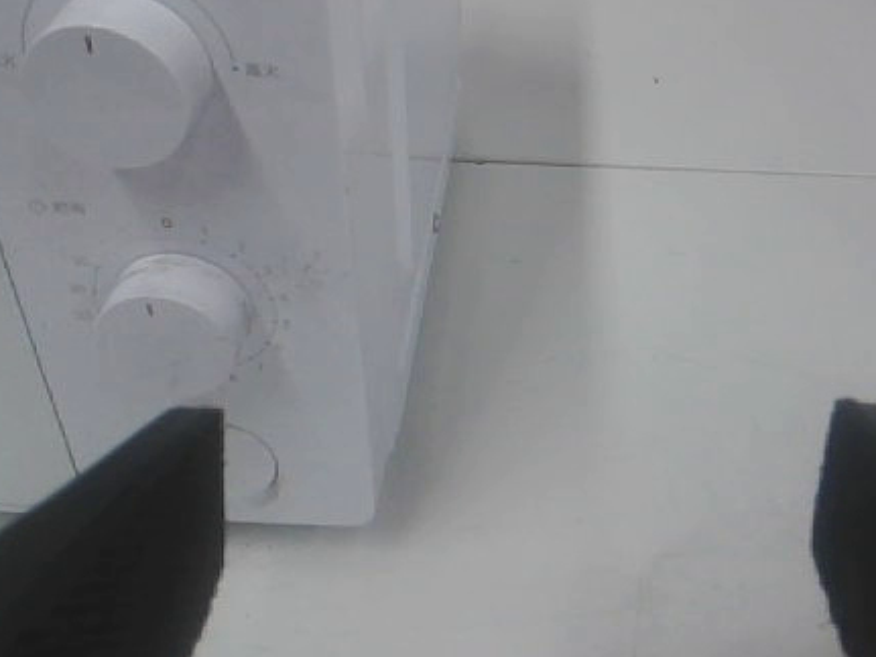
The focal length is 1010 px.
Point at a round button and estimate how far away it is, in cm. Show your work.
Location: (118, 74)
Edge pixels: (67, 150), (164, 5)
Span in pixels = sqrt((164 - 67)^2 + (150 - 5)^2) = 174 px
True span: about 4.0 cm
Depth = focal length * true span / span in pixels = 1010 * 4.0 / 174 = 23.2 cm
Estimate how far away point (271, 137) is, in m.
0.247
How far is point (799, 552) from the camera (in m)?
0.349
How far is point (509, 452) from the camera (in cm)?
37.9
